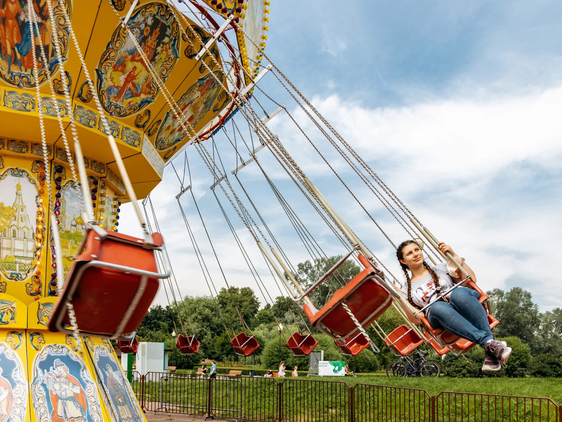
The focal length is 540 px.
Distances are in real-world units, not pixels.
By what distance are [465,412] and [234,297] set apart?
51919 mm

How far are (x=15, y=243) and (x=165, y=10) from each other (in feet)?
12.5

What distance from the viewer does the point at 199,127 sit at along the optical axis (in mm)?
10562

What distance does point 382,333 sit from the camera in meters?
8.00

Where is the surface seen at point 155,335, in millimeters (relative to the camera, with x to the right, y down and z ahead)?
(-10662, 10575, 45763)

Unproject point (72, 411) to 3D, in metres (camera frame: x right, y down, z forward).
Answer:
(-2.72, 2.60, 6.92)

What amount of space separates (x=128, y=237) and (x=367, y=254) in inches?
88.3

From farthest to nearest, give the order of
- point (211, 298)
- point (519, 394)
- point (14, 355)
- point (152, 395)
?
1. point (211, 298)
2. point (152, 395)
3. point (519, 394)
4. point (14, 355)

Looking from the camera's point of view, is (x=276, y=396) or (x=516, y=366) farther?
(x=516, y=366)

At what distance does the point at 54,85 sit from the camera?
286 inches

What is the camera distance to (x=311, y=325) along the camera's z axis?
446 cm

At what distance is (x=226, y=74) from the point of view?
28.8ft

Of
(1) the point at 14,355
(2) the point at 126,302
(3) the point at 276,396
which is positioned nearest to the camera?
(2) the point at 126,302

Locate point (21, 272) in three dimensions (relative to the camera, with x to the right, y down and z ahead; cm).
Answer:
(-358, 85, 735)

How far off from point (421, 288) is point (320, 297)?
53132 millimetres

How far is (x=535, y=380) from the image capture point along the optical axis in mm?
17546

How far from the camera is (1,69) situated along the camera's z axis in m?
6.83

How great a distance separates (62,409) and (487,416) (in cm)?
854

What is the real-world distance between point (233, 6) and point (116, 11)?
182cm

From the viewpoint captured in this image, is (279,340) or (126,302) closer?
(126,302)

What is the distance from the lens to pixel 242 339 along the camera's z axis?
533 inches

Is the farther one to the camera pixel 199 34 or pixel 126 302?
pixel 199 34

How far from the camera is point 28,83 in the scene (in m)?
7.05
